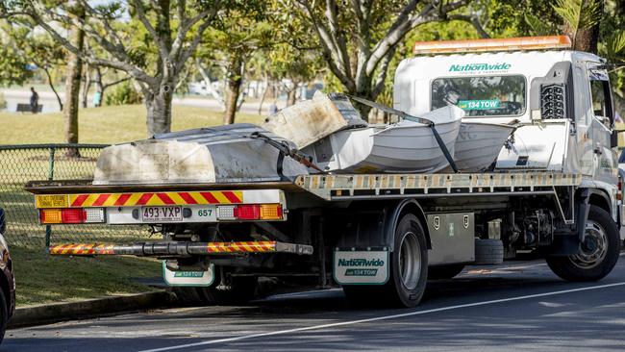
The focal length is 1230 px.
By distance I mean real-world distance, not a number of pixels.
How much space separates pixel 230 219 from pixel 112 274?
4192 mm

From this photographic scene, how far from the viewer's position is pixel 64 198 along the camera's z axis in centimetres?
1157

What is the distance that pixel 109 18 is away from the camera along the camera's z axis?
90.0 ft

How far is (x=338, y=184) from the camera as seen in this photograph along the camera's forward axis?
1136 centimetres

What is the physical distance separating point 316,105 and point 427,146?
1504 millimetres

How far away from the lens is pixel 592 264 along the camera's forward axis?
1590cm

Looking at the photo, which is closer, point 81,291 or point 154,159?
point 154,159

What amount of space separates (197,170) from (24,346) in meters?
2.19

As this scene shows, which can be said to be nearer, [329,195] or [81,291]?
[329,195]

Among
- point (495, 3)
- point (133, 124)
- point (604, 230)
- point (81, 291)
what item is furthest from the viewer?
point (133, 124)

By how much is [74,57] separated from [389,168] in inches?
892

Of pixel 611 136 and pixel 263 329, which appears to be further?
pixel 611 136

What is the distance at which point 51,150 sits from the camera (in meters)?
15.6

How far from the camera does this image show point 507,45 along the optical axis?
16.2m

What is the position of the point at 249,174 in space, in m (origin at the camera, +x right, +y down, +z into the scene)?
(-0.58, -0.01, 11.34)

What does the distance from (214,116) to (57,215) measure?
44.7 m

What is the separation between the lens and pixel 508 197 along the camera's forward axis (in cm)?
1482

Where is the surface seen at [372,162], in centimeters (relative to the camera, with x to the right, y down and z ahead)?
(61, -14, 1258)

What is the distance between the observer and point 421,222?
43.2ft

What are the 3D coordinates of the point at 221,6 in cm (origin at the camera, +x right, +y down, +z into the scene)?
(-182, -340, 2472)

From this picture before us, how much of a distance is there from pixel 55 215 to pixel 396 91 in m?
6.33

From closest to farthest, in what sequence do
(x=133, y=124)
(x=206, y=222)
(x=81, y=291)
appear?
(x=206, y=222) < (x=81, y=291) < (x=133, y=124)

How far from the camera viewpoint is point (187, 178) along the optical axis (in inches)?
440
